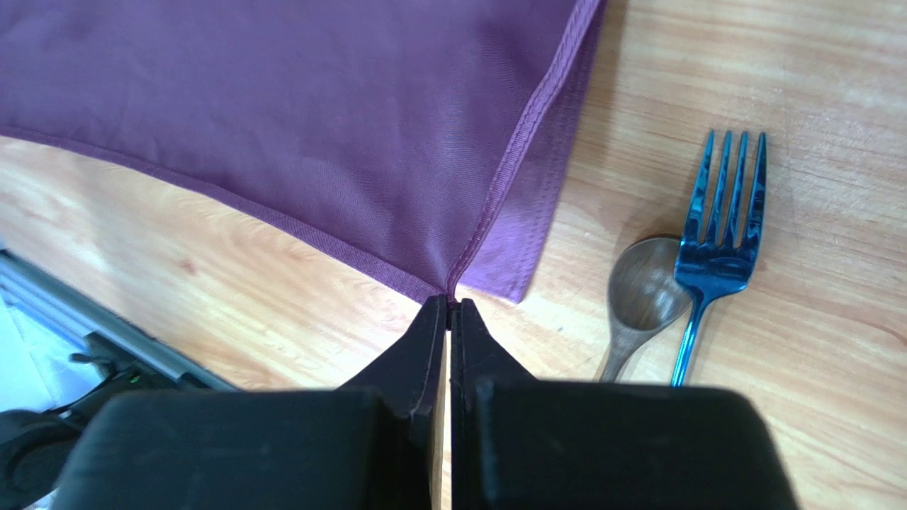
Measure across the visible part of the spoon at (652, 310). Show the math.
Real size ~ 2.8 cm
Edges: (608, 307), (682, 313)
Apparent size = sqrt((682 - 608)**2 + (313 - 307)**2) = 74 px
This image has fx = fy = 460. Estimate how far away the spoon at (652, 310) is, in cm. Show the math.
Depth = focal length * real size / apparent size = 460 * 2.8 / 74 = 17.4 cm
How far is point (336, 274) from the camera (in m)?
0.283
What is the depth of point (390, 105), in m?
0.208
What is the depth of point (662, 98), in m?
0.161
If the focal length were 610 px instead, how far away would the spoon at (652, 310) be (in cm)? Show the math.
Depth = focal length * real size / apparent size = 610 * 2.8 / 74 = 23.1 cm
